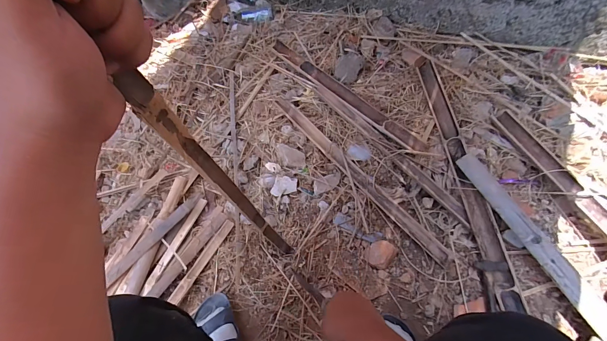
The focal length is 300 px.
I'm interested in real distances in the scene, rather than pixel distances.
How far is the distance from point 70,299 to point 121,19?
0.530 ft

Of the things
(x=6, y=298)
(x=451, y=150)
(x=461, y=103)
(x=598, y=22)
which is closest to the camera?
(x=6, y=298)

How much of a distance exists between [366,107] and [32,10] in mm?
913

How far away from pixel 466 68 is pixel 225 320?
3.861 ft

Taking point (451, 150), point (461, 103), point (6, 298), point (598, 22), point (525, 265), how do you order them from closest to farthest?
point (6, 298)
point (525, 265)
point (451, 150)
point (461, 103)
point (598, 22)

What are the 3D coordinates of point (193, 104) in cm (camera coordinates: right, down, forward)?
(-39.8, -23.9, 107.5)

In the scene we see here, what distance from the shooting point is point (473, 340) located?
341mm

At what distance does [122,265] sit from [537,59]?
62.22 inches

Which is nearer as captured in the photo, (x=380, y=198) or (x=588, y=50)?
(x=380, y=198)

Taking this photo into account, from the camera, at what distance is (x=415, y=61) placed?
1.158 meters

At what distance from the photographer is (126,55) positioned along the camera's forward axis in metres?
0.180

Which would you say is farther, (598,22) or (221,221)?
(598,22)

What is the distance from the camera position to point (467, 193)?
0.834 m

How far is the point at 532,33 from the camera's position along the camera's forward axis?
123.2cm

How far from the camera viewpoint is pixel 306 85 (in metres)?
1.084

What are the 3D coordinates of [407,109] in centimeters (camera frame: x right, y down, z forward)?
(35.3, -20.5, 100.7)

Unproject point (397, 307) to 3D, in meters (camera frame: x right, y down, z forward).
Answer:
(0.230, 0.336, 0.729)

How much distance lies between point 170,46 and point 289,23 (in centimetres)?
53.6

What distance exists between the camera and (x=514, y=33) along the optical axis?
1.245 meters

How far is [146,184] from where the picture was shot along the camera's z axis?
89.2 centimetres

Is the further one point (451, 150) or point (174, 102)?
point (174, 102)

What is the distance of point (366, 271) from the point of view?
0.765m

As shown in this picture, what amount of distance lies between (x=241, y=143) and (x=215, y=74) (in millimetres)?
361
